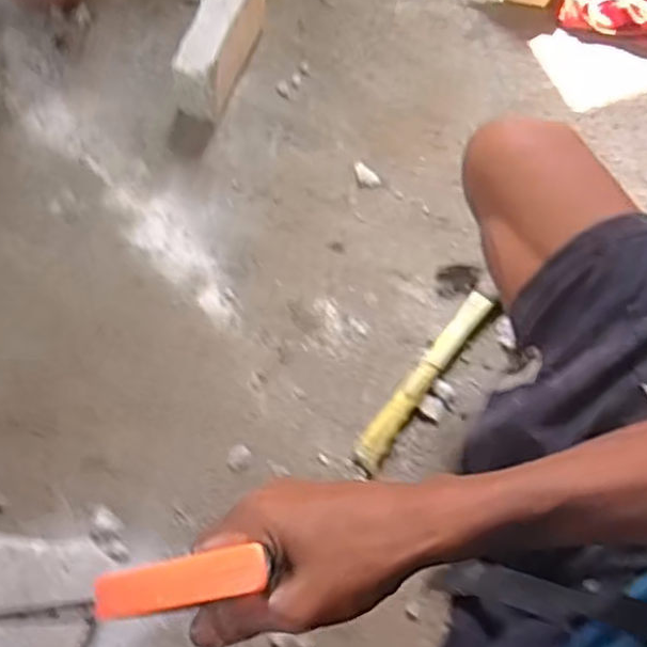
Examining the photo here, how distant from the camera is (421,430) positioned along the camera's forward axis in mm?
764

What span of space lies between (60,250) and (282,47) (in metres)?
0.415

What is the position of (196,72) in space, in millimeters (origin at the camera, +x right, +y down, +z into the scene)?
(-152, -302, 820)

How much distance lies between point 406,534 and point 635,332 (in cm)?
25.0

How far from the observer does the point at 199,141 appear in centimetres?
87.8

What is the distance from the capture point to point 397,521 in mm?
345

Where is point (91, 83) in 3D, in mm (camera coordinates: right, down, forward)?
(-307, -317, 896)

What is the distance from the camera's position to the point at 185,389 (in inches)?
30.49

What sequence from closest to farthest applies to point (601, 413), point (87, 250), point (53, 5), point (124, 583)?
point (124, 583) → point (601, 413) → point (87, 250) → point (53, 5)

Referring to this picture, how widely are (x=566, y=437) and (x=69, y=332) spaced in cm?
54.8

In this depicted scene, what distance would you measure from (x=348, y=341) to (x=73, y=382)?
0.311 meters

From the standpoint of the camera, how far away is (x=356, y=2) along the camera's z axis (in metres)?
0.989

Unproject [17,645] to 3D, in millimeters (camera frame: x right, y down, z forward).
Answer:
(-222, 233, 510)

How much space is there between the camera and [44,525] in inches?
27.62

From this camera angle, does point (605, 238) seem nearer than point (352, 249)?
Yes

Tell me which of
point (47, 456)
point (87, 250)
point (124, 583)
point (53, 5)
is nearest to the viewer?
point (124, 583)

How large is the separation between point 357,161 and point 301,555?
630 mm

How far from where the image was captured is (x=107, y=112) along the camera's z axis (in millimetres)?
880

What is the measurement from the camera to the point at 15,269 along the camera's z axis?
0.807 meters

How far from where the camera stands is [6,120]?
872 millimetres

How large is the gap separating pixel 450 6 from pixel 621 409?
70.6 cm

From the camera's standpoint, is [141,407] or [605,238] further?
[141,407]
